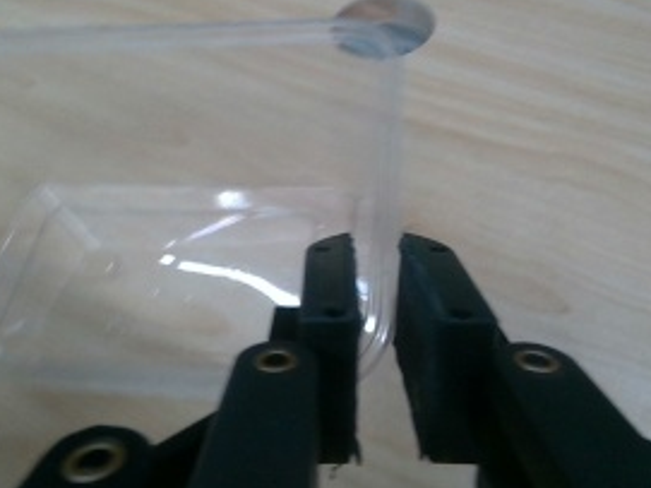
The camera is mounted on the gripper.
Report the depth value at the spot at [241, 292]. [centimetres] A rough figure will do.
19 cm.
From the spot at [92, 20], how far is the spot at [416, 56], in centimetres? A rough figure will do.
18 cm.
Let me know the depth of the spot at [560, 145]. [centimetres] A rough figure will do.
20 cm.
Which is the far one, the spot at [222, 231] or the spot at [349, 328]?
The spot at [222, 231].
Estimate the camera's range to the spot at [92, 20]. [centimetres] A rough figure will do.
28 cm.
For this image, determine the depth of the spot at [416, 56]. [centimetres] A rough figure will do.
24 cm.
